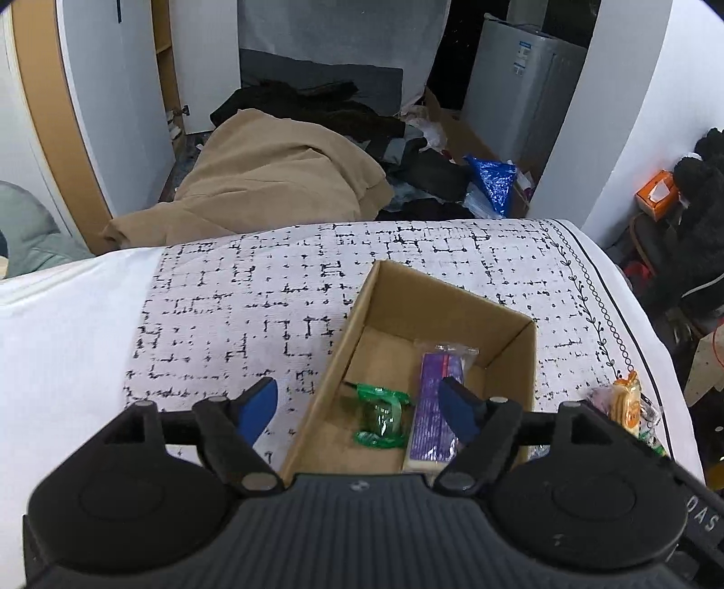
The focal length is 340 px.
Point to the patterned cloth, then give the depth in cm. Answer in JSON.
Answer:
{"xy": [235, 308], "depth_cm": 35.5}

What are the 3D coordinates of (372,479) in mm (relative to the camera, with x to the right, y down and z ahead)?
(3, 35, 61)

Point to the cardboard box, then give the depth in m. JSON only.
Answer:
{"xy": [358, 317], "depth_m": 0.259}

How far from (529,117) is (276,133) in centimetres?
94.9

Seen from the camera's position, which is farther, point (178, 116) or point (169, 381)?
point (178, 116)

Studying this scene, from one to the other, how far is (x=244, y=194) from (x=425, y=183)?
902 millimetres

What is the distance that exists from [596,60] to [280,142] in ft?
2.79

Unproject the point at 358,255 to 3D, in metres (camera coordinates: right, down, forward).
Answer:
(0.001, -0.057, 0.419)

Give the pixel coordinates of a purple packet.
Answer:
(435, 408)

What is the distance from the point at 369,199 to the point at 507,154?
731 millimetres

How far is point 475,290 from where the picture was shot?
40.4cm

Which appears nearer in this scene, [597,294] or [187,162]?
[597,294]

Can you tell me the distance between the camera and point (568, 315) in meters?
0.39

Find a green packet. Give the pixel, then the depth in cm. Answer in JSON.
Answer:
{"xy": [380, 422], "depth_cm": 26.5}

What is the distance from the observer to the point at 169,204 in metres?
0.55

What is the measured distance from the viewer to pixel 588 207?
2.403ft

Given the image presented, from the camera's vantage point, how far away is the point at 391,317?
0.33 meters

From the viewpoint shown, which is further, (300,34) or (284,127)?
(300,34)

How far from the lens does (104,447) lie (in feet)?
0.19

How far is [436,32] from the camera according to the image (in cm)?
130.8

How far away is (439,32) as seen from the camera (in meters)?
1.31
